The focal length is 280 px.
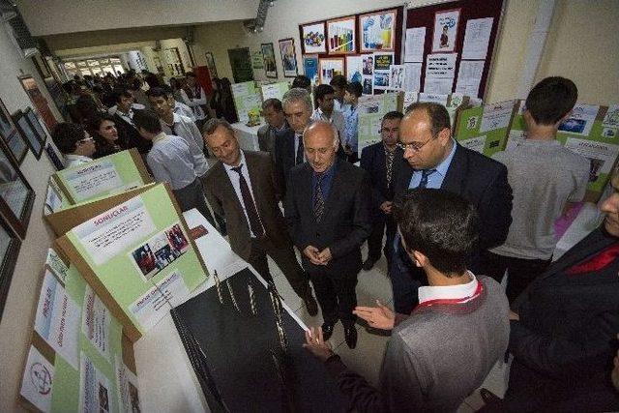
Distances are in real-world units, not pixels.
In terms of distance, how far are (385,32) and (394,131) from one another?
102 inches

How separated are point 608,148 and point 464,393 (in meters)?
2.60

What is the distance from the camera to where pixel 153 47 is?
1243 cm

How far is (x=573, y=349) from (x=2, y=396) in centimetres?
164

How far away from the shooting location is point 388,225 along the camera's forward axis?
267cm

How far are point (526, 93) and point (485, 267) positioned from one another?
2.15 meters

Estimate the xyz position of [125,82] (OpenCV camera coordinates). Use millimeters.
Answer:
(-5811, -3905, 8766)

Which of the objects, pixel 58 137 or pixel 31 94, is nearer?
pixel 58 137

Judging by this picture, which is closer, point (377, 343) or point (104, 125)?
point (377, 343)

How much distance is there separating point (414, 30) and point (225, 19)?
4152mm

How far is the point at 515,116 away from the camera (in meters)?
2.82

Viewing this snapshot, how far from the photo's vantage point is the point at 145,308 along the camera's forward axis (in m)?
1.33

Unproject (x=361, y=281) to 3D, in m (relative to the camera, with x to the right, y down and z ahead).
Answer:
(0.52, 0.76, 2.79)

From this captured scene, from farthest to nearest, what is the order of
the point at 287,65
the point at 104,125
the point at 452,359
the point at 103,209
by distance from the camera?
the point at 287,65
the point at 104,125
the point at 103,209
the point at 452,359

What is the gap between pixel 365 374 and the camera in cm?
202

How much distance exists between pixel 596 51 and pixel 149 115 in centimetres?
407

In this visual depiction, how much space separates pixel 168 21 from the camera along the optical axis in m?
5.19

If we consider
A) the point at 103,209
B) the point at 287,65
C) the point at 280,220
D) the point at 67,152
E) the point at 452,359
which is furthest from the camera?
the point at 287,65

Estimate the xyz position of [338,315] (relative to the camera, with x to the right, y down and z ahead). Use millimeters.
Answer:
(235, 869, 2211)

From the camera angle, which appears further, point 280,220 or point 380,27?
point 380,27

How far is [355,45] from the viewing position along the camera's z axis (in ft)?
15.0

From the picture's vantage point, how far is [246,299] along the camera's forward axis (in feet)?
4.76

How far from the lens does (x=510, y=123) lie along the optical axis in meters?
2.86
